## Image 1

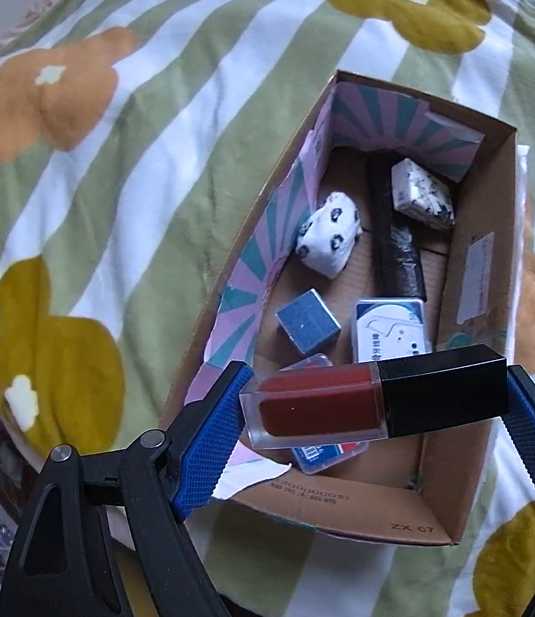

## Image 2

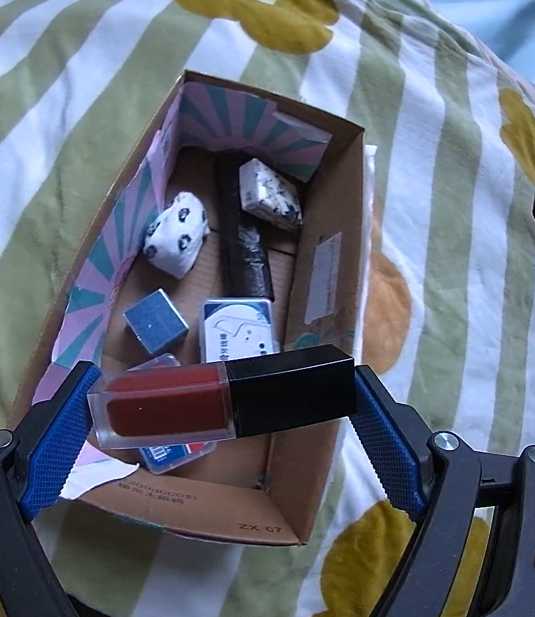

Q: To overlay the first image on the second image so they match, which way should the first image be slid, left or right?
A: left
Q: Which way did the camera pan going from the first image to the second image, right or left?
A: right
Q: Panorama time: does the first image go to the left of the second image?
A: yes
